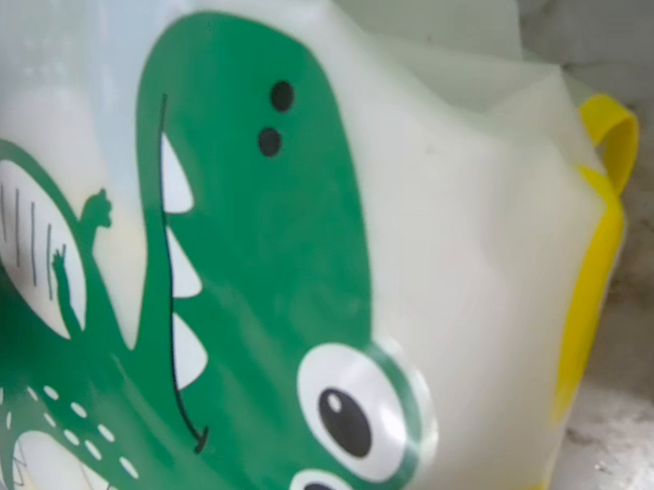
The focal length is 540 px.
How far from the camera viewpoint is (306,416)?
0.304 feet

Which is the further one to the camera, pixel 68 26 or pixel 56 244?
pixel 56 244

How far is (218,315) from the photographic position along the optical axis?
0.354ft

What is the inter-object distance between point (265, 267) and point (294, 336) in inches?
0.48

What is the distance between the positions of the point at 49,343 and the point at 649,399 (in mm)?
163

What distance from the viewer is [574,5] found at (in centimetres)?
10.5

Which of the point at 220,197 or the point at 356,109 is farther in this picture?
the point at 220,197

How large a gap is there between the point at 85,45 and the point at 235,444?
8.7cm

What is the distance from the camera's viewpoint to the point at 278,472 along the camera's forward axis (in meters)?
0.102

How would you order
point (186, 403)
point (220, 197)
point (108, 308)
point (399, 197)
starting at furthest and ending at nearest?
point (108, 308) > point (186, 403) > point (220, 197) > point (399, 197)

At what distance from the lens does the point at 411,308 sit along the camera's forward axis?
7.5 centimetres

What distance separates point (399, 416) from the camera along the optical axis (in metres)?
0.077

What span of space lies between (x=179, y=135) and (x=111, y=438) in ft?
0.284

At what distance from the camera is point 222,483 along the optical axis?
0.118 metres

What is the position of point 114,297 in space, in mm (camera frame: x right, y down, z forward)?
(-47, 12, 140)

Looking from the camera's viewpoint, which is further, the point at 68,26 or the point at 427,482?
the point at 68,26

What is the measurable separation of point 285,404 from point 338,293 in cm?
2.5

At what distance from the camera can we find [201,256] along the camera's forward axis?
109mm

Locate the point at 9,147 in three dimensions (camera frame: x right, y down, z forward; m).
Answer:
(-0.085, -0.025, 0.174)

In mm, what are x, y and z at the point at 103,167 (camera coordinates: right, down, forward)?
(-48, -16, 134)

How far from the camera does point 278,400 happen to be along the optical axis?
0.098 metres

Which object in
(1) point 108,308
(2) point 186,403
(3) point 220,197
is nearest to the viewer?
(3) point 220,197

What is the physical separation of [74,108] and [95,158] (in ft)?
0.043
